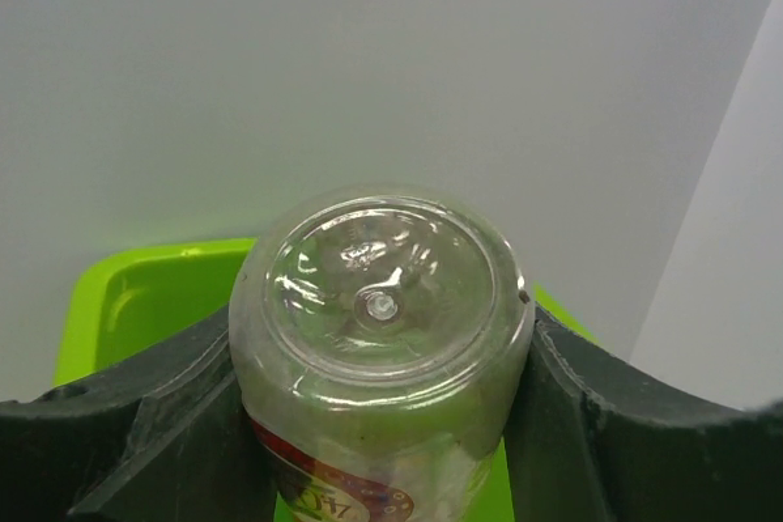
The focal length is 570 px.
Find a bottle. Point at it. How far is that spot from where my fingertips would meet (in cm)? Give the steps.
Where the fingertips would meet: at (393, 288), depth ≈ 14.9 cm
Bottle: at (382, 308), depth ≈ 9.9 cm
Ahead = object depth − fingertip depth = 9.9 − 14.9 = -5.0 cm
Right of the fingertips ≈ 0.0 cm
Down from the fingertips ≈ -0.2 cm
Distance = √(ahead² + right² + down²) = √((-5.0)² + 0.0² + (-0.2)²) = 5.0 cm
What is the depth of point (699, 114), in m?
0.673
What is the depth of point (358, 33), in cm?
40.0
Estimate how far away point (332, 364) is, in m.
0.091
